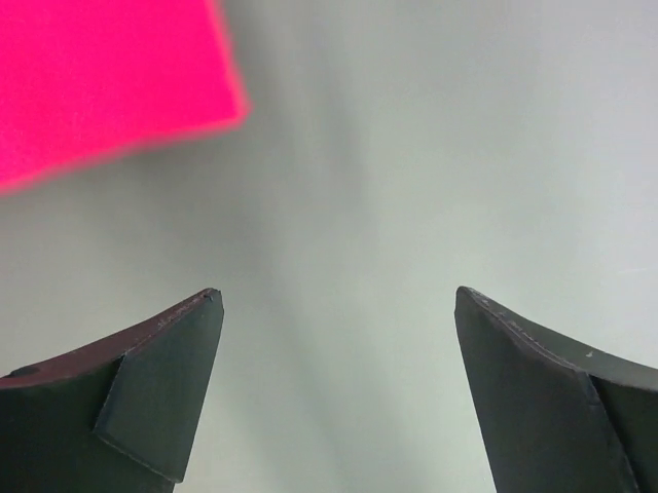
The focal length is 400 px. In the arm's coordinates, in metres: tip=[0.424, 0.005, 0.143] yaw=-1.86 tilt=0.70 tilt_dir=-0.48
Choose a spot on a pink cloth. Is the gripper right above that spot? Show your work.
Pink cloth: pixel (106, 77)
Going straight down, the gripper lands at: (311, 242)
Error right in the image ~ -0.113 m
Error up in the image ~ 0.100 m
Image right, in the arm's axes = (cos(yaw), sin(yaw)) = (cos(-1.86), sin(-1.86)) = (-0.285, -0.958)
Image up, in the arm's axes = (-sin(yaw), cos(yaw)) = (0.958, -0.285)
Move = error right * image right + error up * image up = -0.113 * (-0.285, -0.958) + 0.100 * (0.958, -0.285) = (0.128, 0.080) m
Goal = tip + move = (0.424, 0.005) + (0.128, 0.080) = (0.552, 0.085) m
Length of the move = sqrt(0.128**2 + 0.080**2) = 0.151 m
Lined up (within 0.02 m)? 0.151 >= 0.02, so no
